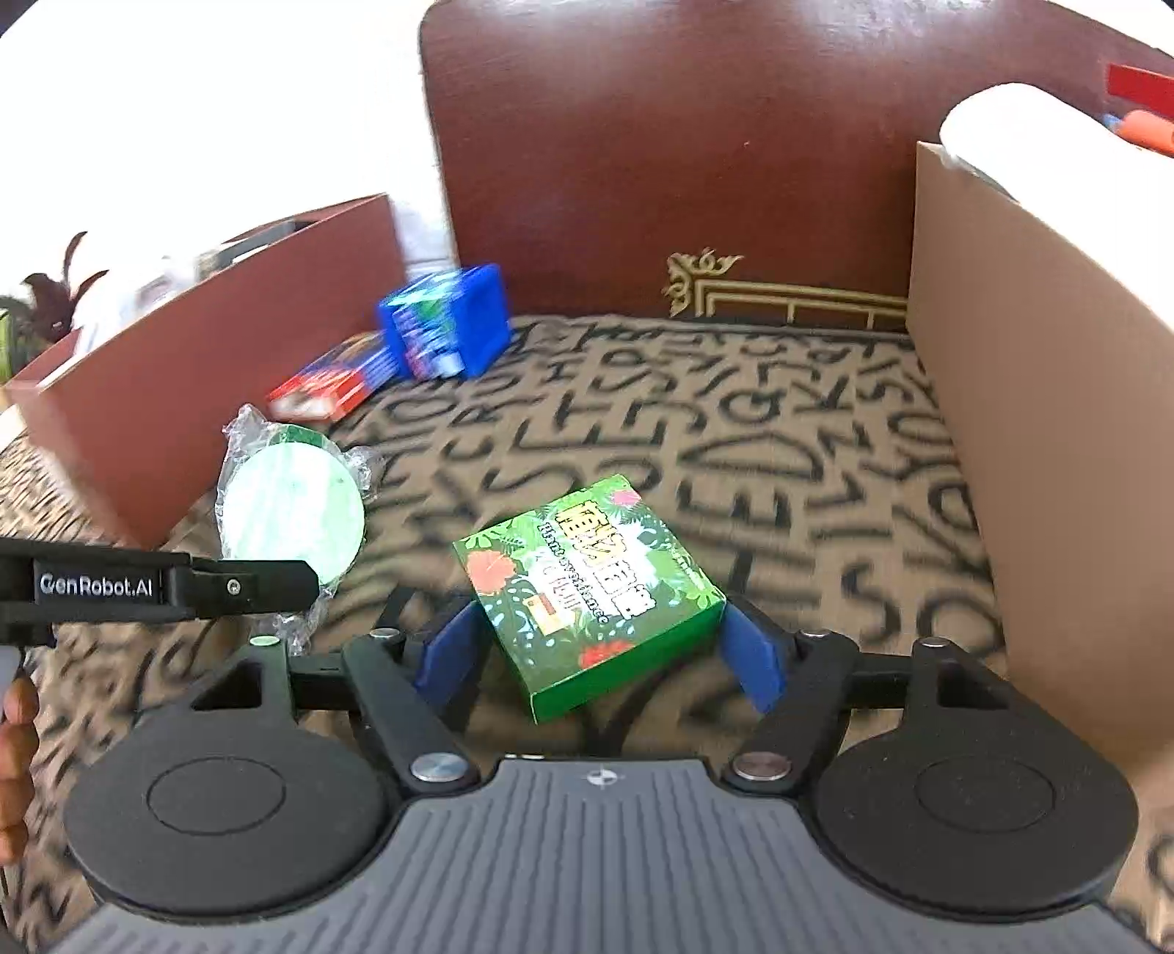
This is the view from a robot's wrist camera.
Would you mind estimating how wide the green floral box at pixel <588, 588> is?
Looks like 5.2 cm.

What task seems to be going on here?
Picking up and moving small items

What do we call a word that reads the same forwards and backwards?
It is called a palindrome.

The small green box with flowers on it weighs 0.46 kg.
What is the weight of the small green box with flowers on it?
0.46 kg

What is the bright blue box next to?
It is next to a flatter red and blue box on the patterned cloth.

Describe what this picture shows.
A gripper holds a small green floral box above a brown cloth printed with black letters, with open boxes on both sides and a dark reddish-brown wooden panel behind.

